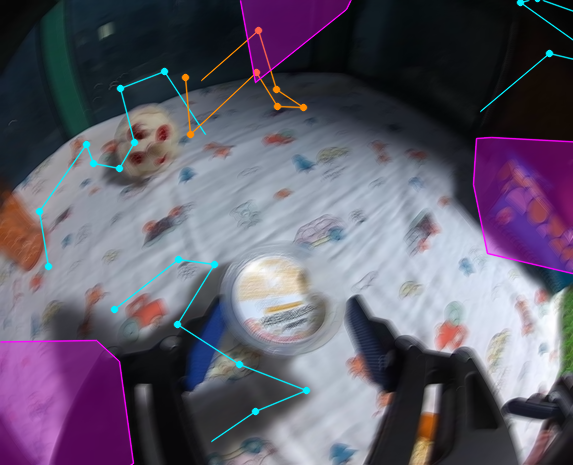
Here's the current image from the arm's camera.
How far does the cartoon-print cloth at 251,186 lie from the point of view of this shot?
211 mm
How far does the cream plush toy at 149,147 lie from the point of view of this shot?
180 mm
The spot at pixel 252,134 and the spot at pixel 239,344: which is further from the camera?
the spot at pixel 252,134
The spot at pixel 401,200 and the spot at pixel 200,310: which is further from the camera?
the spot at pixel 401,200
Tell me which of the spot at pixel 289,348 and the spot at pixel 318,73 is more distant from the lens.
the spot at pixel 318,73
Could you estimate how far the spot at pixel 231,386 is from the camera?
115 mm
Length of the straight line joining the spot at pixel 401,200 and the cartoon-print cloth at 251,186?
157 mm
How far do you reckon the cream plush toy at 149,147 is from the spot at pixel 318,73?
466 mm
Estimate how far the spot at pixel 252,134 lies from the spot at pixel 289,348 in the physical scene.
263 mm
